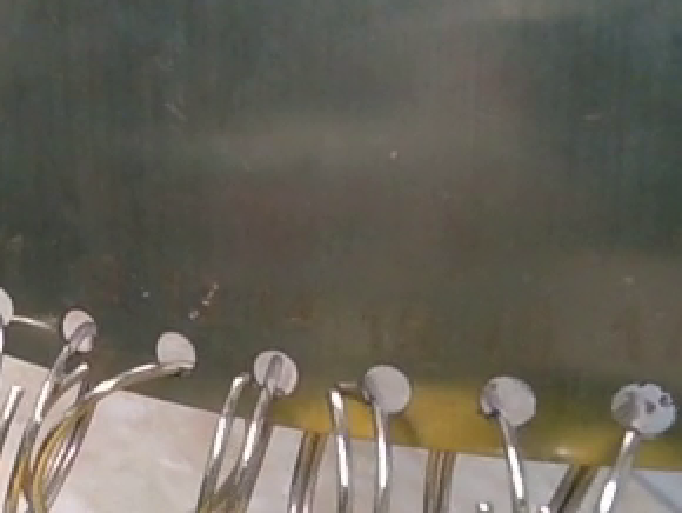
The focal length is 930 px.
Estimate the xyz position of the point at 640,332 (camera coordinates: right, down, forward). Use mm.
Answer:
(21, 6, 69)

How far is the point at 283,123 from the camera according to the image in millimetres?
73

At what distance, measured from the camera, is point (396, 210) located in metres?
0.072

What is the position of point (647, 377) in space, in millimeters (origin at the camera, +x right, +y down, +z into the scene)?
(21, 9, 69)

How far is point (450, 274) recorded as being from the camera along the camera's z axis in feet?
0.236

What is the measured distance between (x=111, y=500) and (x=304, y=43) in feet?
1.293

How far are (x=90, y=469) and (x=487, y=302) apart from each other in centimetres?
40.5

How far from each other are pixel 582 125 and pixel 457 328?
1.7 centimetres

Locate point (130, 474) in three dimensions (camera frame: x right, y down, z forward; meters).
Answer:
(-0.105, 0.108, 0.448)

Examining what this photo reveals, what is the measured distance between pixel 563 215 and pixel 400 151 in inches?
0.49

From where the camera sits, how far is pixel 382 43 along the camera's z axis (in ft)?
0.230

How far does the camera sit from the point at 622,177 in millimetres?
68

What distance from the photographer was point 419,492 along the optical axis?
523mm

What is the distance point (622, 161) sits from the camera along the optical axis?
0.068 m

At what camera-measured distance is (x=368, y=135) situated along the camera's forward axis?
0.234 feet

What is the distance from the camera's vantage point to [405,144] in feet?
0.233
